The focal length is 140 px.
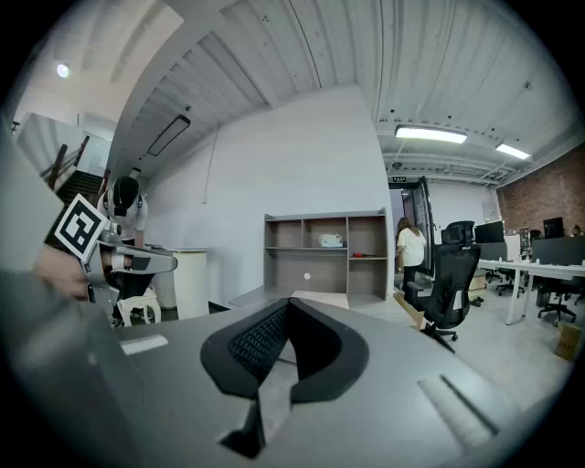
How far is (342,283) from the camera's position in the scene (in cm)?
95.9

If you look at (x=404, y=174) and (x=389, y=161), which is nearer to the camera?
(x=389, y=161)

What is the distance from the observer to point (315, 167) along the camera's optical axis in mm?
1115

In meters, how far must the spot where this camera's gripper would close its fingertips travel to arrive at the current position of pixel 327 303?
0.668

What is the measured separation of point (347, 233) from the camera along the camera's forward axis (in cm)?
85.5

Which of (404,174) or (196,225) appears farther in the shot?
(404,174)

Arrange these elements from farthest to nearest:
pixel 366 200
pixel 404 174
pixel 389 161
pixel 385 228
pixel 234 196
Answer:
pixel 404 174 > pixel 389 161 > pixel 234 196 > pixel 366 200 > pixel 385 228

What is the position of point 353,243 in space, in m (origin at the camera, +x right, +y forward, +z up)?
(0.445, 0.957, -0.080)

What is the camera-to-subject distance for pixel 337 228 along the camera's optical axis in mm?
1009

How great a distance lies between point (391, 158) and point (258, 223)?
2.858 metres

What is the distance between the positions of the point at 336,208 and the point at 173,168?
324.3 cm

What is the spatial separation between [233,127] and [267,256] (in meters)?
1.864

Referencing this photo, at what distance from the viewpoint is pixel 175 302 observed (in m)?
1.158

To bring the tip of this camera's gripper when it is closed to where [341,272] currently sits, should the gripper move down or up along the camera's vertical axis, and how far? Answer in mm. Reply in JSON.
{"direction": "down", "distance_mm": 245}

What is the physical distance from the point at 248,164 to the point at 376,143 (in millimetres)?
1270

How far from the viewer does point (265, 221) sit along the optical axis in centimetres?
108.4

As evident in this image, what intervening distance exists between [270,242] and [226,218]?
25.70 inches

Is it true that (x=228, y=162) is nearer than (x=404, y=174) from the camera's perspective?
Yes

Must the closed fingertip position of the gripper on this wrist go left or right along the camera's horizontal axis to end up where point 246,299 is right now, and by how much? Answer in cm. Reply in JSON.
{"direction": "left", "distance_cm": 29.1}

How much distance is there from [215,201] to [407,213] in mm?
4455

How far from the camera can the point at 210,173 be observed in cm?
162.8

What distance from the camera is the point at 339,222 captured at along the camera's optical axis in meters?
1.007

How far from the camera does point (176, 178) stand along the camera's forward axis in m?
2.046

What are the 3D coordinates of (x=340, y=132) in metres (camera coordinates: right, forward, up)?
(0.442, 1.064, 0.918)

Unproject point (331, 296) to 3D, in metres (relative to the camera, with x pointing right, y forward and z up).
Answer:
(0.229, 0.748, -0.373)

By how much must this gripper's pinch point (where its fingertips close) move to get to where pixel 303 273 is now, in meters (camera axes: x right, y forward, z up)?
(0.094, 0.964, -0.274)

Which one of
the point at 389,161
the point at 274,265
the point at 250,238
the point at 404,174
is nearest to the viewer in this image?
the point at 274,265
